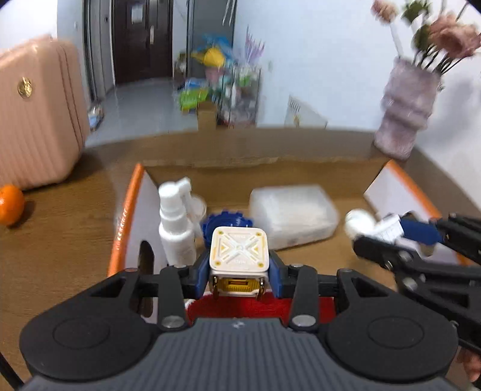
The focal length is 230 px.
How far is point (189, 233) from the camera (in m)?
0.165
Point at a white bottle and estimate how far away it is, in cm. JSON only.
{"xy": [176, 228], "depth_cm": 15.7}
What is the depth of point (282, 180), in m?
0.252
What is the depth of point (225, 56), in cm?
193.3
